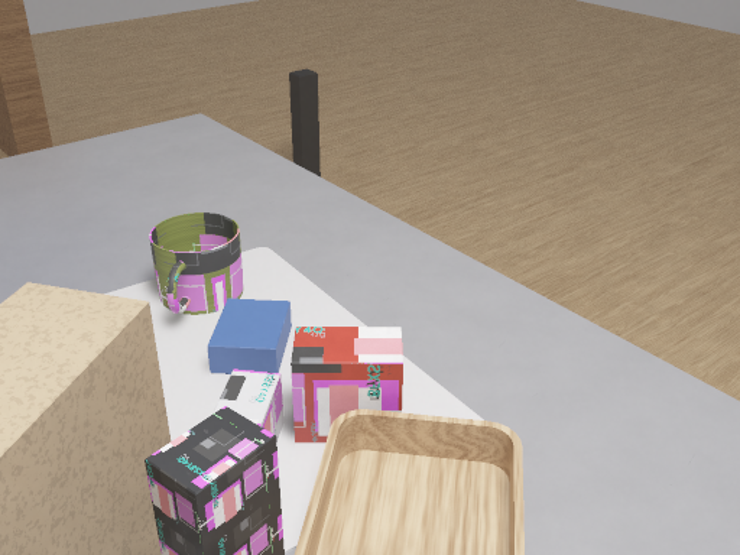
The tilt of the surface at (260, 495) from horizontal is 90 deg.
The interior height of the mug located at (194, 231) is 7 cm.
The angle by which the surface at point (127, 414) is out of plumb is 0 deg.
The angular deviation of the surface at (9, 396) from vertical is 90 deg.
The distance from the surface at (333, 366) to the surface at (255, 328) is 15 cm.
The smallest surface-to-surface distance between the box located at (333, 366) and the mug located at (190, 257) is 17 cm.
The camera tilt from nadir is 60 deg.
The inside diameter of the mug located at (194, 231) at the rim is 9 cm.
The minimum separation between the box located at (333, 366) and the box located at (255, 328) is 5 cm.
